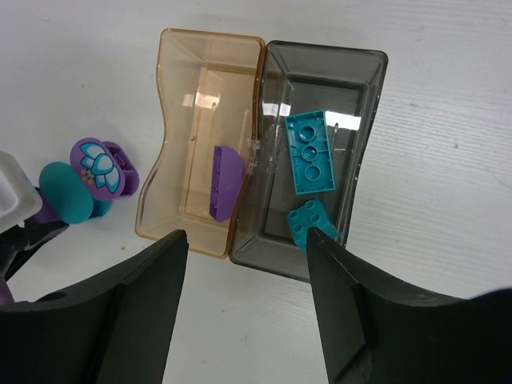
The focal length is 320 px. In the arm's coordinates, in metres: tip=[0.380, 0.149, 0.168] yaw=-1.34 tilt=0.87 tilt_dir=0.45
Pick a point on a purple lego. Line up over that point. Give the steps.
Purple lego: at (225, 182)
Spot straight below the gripper: (286, 212)
Offset right in the image: about -0.047 m
Offset up in the image: about 0.026 m
Image right, in the arm's axes = (cos(yaw), sin(yaw)) = (cos(-1.34), sin(-1.34)) = (0.229, -0.973)
Image up, in the arm's axes = (-sin(yaw), cos(yaw)) = (0.973, 0.229)
Move = offset right * image right + offset up * image up = -0.047 * (0.229, -0.973) + 0.026 * (0.973, 0.229) = (0.015, 0.052) m
New position = tip + move = (0.380, 0.149) + (0.015, 0.052) = (0.395, 0.201) m
Distance to move = sqrt(0.015^2 + 0.052^2) = 0.054 m
Lined up already (within 0.02 m)? 0.054 >= 0.02, so no
